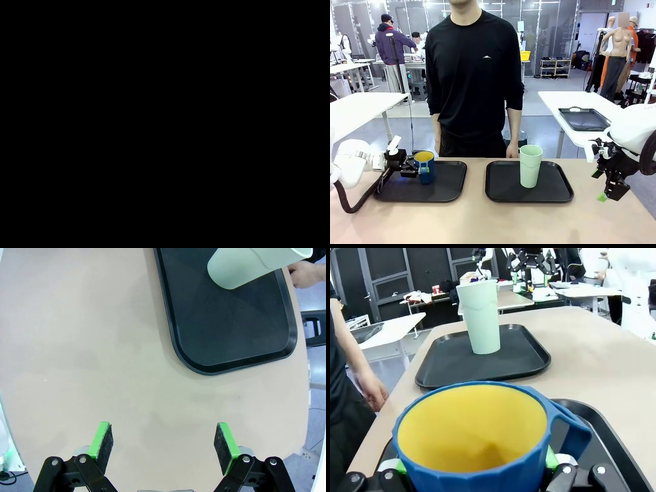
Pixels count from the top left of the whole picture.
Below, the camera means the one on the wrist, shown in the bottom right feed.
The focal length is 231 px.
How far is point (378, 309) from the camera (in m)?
4.530
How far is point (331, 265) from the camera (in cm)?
400.0
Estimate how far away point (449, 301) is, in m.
4.084
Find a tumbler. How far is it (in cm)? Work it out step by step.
Location: (480, 316)
Edge pixels: (463, 320), (498, 315)
Size in the image = √((498 - 463)² + (320 - 315)²) = 35 px
True size ≈ 7.7 cm
Depth = focal length × true size / size in the image = 231 × 7.7 / 35 = 50.8 cm
